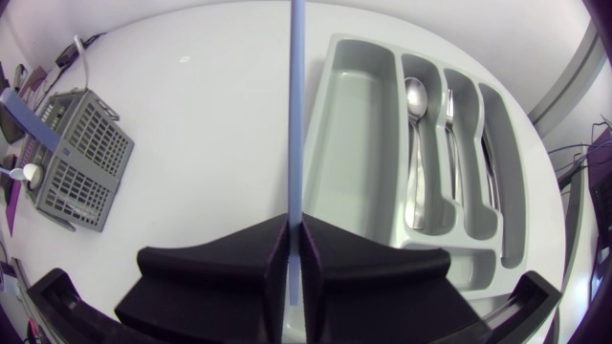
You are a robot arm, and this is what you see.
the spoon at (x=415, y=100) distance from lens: 9.7 inches
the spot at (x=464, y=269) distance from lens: 6.2 inches
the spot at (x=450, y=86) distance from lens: 9.6 inches
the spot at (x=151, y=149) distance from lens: 9.7 inches
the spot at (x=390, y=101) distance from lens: 9.0 inches
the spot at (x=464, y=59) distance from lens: 13.2 inches
